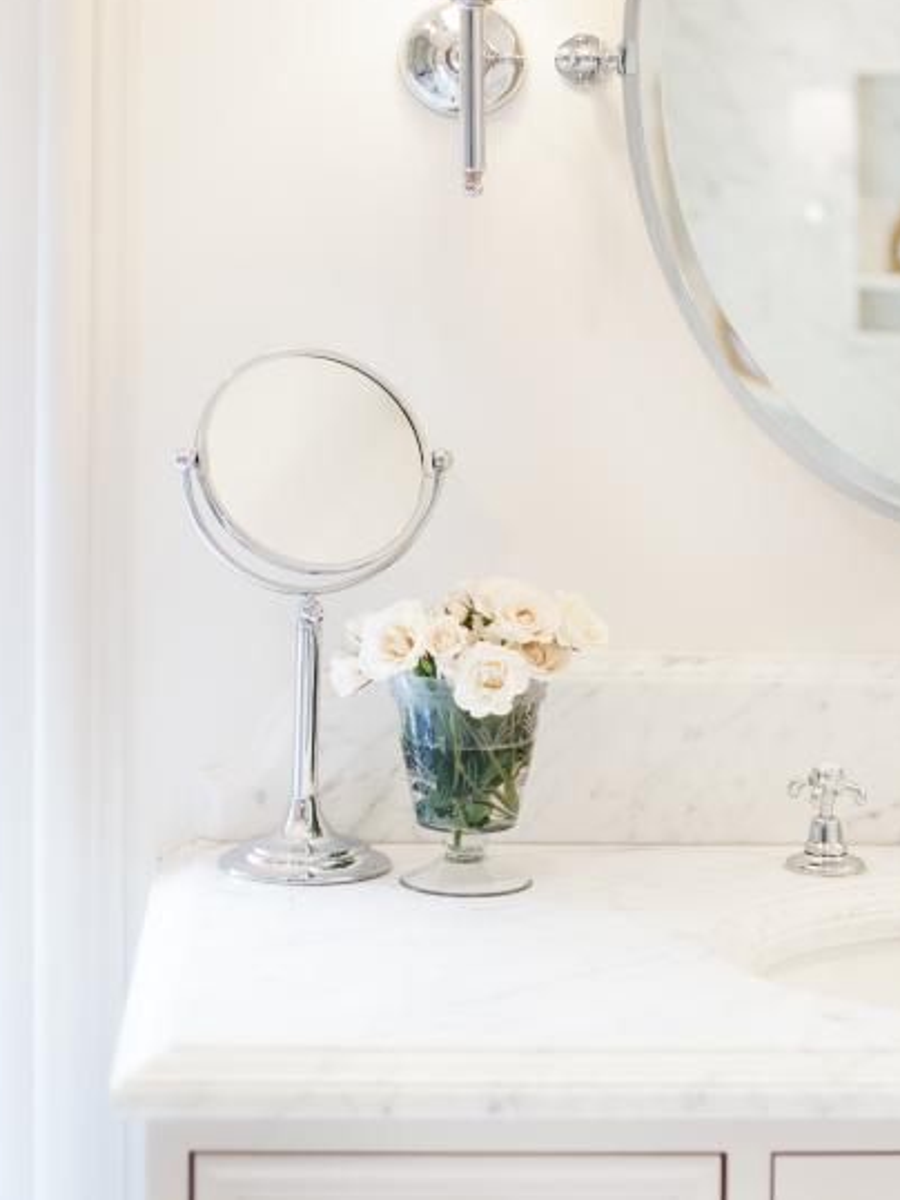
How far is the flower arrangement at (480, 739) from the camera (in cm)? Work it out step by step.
Edges: (476, 584), (476, 898)
Physical span ≈ 23.1 cm
Span in the image = 898 - 584 = 314 px
Focal length ≈ 1940 px
Distance = focal length * physical span / span in the image = 1940 * 23.1 / 314 = 142.7 cm
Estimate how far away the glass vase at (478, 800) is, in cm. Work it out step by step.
Edges: (439, 677), (439, 897)
Physical span ≈ 16.3 cm
Span in the image = 897 - 677 = 220 px
Distance = focal length * physical span / span in the image = 1940 * 16.3 / 220 = 143.7 cm
